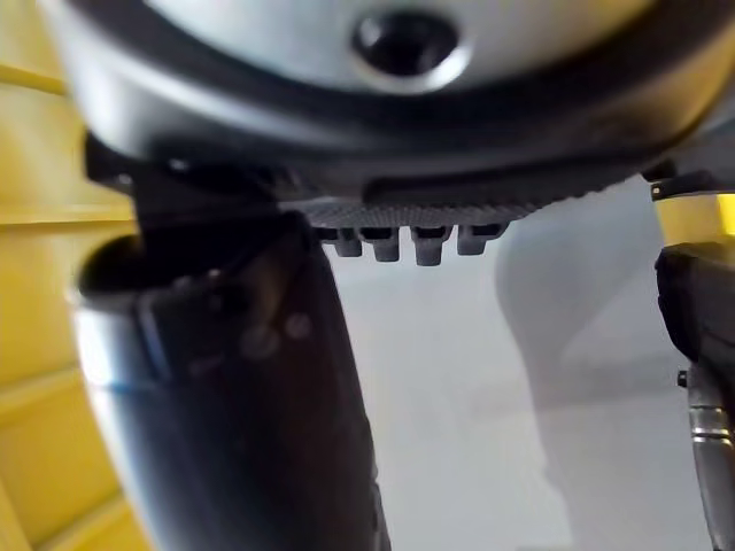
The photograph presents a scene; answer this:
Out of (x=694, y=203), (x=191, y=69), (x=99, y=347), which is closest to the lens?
(x=99, y=347)

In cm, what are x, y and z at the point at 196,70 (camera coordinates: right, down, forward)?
(-3.5, -4.1, 6.7)

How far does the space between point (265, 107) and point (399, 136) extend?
2.8 cm

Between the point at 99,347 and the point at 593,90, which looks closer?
the point at 99,347

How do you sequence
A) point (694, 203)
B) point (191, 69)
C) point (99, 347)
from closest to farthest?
point (99, 347), point (191, 69), point (694, 203)

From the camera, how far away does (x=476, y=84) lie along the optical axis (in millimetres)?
72

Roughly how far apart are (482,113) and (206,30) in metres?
0.057

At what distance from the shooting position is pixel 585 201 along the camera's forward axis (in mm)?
179

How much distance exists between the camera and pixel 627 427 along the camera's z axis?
0.610 feet

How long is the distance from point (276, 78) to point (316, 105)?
0.016m

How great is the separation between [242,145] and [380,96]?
2.9 cm

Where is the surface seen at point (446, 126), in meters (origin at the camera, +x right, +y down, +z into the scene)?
(0.013, -0.029, 0.065)

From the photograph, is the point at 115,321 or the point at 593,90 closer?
the point at 115,321

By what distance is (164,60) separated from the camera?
2.55 inches

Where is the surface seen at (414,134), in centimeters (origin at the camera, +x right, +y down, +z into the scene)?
(0.7, -2.7, 6.5)

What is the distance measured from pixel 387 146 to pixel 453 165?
1.5cm

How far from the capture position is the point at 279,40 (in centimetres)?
6.9

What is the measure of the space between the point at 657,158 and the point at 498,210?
0.034 meters

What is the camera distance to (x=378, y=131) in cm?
6.4

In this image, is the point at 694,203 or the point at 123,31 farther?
the point at 694,203

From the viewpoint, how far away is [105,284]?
46 millimetres

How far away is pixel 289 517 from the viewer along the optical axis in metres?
0.075

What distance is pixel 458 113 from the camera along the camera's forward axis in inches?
2.63
